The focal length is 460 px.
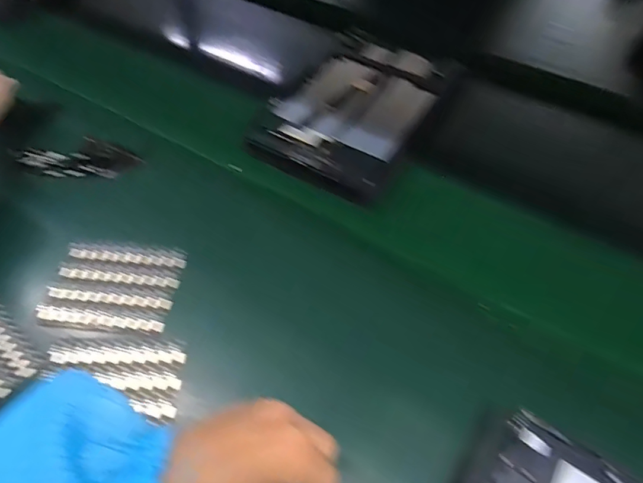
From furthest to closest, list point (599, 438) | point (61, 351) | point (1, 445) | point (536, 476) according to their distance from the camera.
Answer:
point (599, 438)
point (61, 351)
point (536, 476)
point (1, 445)

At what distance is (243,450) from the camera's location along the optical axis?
23.9 centimetres

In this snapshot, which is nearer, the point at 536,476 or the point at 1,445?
the point at 1,445

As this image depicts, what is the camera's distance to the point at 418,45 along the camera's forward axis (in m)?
0.965

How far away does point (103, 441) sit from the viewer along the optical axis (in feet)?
0.750

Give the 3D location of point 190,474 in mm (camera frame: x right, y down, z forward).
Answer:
(-66, 117, 230)

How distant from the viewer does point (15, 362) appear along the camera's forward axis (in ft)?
1.147

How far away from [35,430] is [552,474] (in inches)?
11.42

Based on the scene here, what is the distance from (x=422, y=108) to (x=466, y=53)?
519 millimetres

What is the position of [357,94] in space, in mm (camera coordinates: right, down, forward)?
(40, -165, 512)

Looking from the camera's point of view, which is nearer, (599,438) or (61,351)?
(61,351)

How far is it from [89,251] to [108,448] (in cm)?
22.4

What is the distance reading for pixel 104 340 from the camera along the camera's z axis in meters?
0.358

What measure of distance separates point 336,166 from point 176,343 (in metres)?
0.219

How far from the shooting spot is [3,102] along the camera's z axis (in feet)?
1.548

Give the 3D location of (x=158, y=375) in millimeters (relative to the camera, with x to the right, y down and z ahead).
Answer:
(-122, 100, 342)

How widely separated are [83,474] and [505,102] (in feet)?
2.141

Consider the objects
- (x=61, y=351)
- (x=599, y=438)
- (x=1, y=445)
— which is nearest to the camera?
(x=1, y=445)

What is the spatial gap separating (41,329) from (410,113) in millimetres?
395

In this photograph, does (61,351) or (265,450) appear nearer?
(265,450)

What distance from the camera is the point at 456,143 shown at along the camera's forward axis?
0.687 m

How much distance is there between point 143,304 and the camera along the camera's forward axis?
1.236 ft

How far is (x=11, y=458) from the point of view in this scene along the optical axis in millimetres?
207
